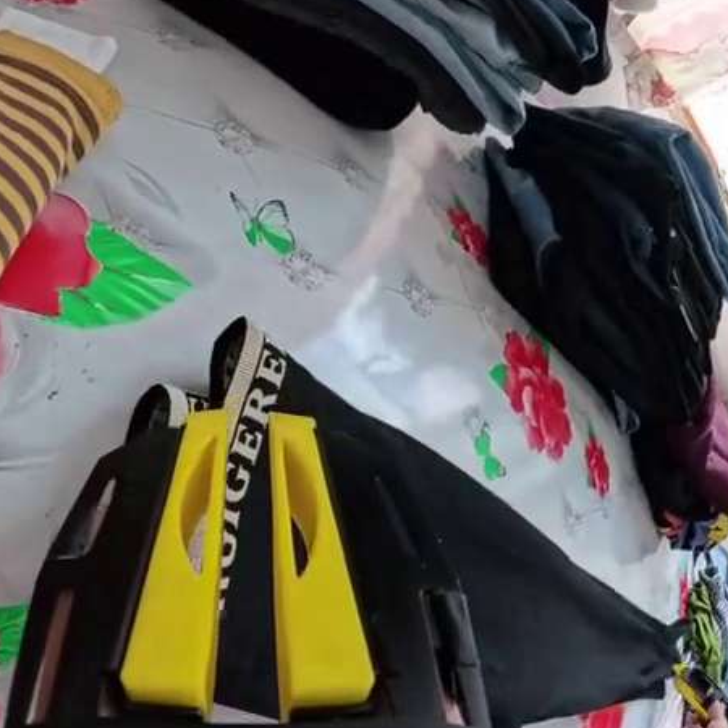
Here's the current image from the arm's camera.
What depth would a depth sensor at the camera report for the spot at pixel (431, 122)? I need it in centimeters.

65.8 centimeters

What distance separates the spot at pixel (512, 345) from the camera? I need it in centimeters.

54.9 centimeters

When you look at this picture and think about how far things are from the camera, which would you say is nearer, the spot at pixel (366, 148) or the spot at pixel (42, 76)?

the spot at pixel (42, 76)

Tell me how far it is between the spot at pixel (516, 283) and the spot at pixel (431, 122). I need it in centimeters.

29.3 centimeters

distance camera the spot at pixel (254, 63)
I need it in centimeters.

41.8 centimeters

